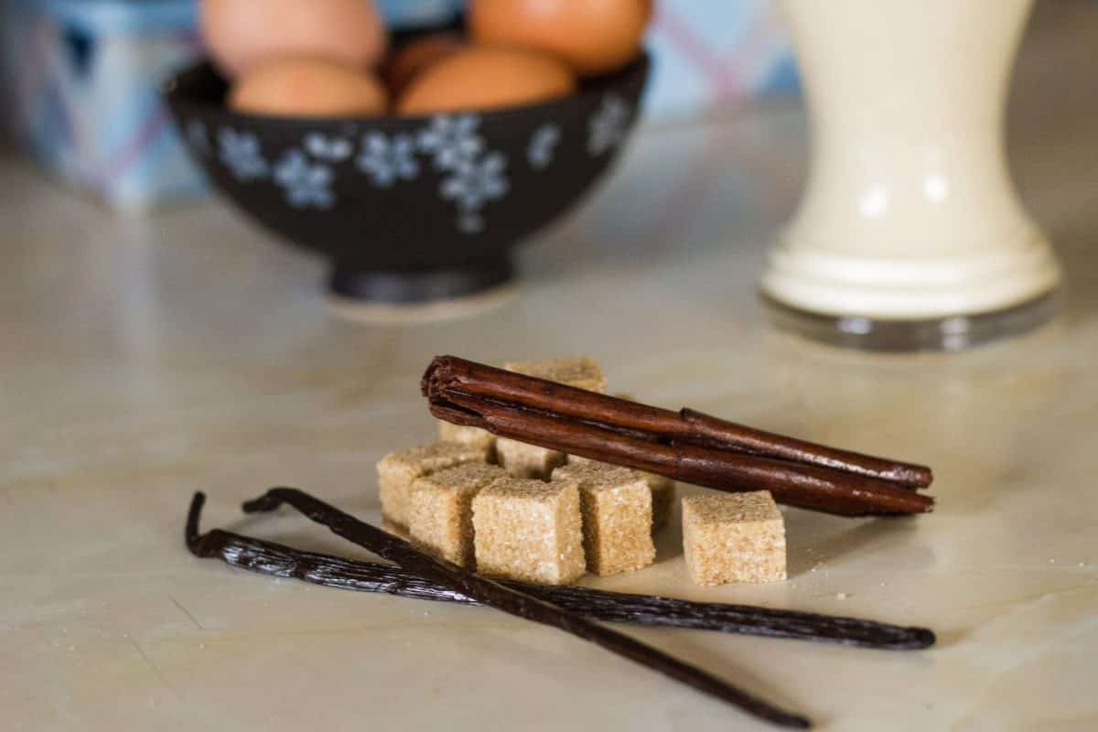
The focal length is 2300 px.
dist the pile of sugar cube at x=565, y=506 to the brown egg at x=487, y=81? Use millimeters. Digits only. 180
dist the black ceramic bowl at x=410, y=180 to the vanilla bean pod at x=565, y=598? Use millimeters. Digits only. 187
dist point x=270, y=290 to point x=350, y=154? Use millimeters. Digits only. 101
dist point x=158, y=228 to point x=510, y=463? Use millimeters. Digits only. 322
